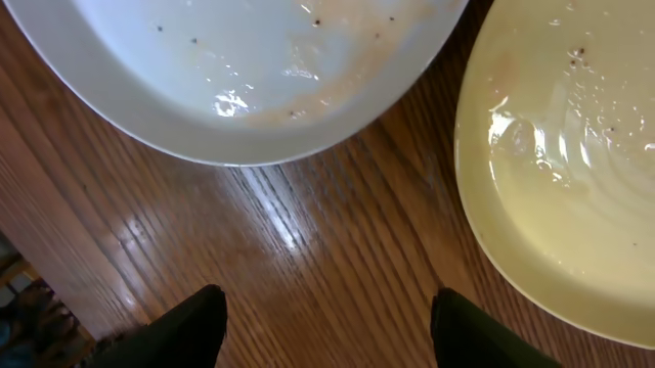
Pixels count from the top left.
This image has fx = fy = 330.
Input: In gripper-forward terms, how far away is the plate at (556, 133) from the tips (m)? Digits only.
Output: 0.048
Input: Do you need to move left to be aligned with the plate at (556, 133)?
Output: No
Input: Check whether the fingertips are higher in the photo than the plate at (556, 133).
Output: No
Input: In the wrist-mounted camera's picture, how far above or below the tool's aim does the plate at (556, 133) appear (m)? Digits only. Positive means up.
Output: +0.035
